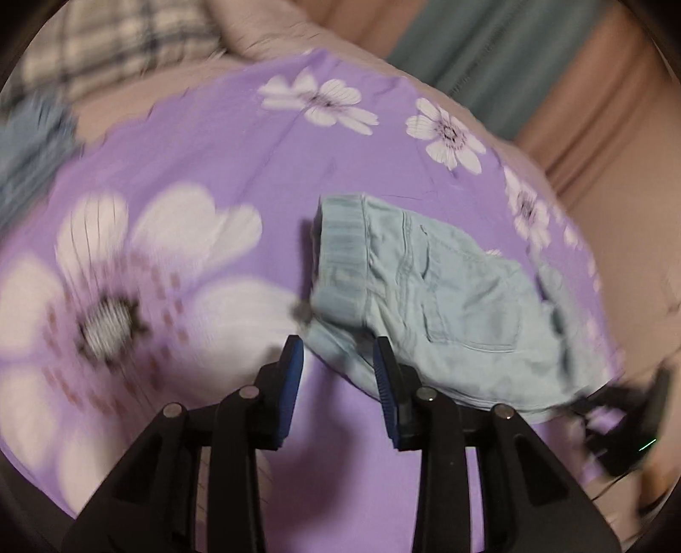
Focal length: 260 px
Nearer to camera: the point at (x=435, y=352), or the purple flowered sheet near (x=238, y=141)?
point at (x=435, y=352)
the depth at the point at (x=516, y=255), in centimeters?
37.9
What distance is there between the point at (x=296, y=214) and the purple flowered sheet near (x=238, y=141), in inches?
4.8
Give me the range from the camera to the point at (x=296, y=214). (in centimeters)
20.3
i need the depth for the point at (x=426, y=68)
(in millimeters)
927
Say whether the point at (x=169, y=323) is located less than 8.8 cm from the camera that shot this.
No
